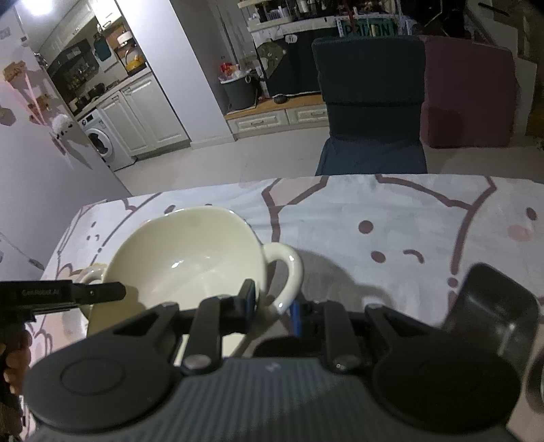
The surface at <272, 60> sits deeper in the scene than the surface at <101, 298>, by 1350 mm.
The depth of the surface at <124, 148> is 2341 mm.
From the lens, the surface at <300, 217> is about 346 mm away.
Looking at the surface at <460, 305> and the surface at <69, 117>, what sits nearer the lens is the surface at <460, 305>.
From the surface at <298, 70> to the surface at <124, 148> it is 1992 mm.
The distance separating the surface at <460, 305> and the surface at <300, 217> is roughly 234 mm.
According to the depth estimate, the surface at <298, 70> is 1542 mm from the camera.
